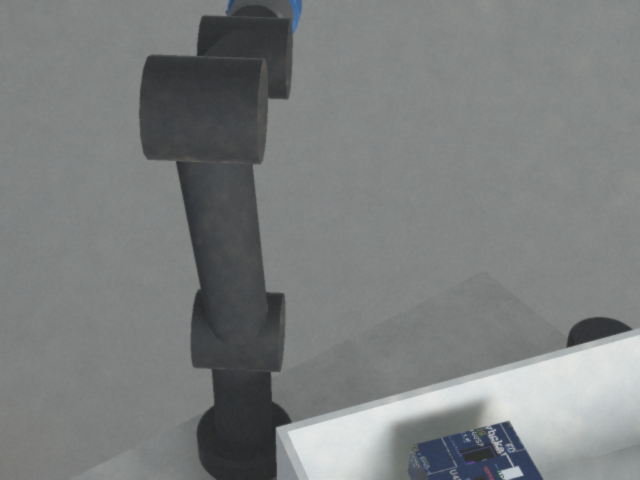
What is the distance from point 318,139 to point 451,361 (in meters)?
1.97

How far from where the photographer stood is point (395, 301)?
2722 mm

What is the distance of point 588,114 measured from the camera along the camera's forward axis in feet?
10.94

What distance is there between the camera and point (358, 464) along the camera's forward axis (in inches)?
42.18

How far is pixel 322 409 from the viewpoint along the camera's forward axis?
125.6cm

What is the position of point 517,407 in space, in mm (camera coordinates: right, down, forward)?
(185, 157, 1104)

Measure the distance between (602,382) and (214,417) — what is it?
0.39 m

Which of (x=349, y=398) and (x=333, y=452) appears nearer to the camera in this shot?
(x=333, y=452)

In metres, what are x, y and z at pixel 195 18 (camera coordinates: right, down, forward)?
(-0.397, -0.707, 3.752)

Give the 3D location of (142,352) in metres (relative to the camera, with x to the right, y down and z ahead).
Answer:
(-0.391, 0.248, 2.590)

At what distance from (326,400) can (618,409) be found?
0.31m

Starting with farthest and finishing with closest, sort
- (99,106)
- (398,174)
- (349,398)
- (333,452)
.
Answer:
1. (99,106)
2. (398,174)
3. (349,398)
4. (333,452)

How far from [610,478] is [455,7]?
281.9cm

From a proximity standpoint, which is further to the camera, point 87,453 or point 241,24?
point 87,453

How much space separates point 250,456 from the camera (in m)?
1.16

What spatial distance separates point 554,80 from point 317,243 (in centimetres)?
103.2

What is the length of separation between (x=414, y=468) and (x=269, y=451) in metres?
0.20

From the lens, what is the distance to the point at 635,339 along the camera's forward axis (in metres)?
1.10

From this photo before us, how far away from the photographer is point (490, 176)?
3.10 meters

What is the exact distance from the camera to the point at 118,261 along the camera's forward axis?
9.278ft

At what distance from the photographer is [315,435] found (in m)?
1.02

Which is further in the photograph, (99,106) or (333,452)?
(99,106)

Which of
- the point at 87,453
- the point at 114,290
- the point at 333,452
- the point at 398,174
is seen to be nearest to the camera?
the point at 333,452
